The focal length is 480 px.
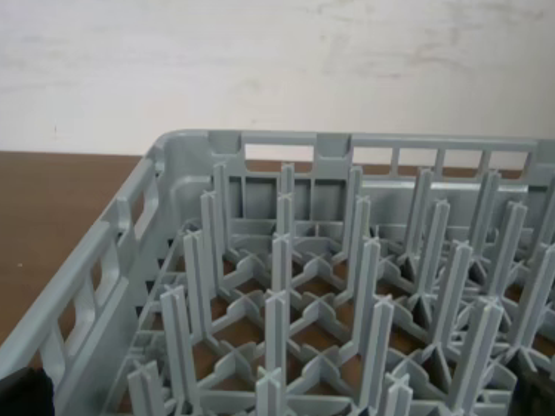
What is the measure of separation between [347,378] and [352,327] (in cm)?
3.3

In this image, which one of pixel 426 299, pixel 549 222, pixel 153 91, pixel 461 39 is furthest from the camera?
pixel 153 91

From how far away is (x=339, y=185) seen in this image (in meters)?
0.437

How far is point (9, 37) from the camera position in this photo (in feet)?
1.921

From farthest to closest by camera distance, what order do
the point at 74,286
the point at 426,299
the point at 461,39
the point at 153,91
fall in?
1. the point at 153,91
2. the point at 461,39
3. the point at 426,299
4. the point at 74,286

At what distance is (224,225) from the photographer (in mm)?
428

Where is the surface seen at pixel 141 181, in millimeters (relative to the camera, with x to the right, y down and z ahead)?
(-98, -19, 346)

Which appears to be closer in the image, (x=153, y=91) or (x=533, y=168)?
(x=533, y=168)

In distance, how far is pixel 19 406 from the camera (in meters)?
0.083

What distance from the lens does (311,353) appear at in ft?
1.013

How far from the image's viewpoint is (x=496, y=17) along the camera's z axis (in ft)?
1.749

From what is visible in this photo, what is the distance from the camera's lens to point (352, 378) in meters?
0.299

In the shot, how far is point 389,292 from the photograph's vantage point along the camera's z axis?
0.379m

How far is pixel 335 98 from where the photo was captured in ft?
1.935

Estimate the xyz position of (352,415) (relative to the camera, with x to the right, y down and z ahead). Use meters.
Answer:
(0.043, 0.118, 0.270)

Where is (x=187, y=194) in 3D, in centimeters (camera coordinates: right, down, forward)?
(-8.2, -1.2, 44.1)

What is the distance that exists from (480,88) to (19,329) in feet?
1.780

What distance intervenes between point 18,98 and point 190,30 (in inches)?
9.76

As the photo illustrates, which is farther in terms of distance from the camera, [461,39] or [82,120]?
[82,120]

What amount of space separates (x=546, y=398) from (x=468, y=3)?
0.542m

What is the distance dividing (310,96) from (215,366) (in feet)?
1.270

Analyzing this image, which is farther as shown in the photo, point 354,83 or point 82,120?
point 82,120

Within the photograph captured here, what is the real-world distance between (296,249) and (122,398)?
7.68 inches
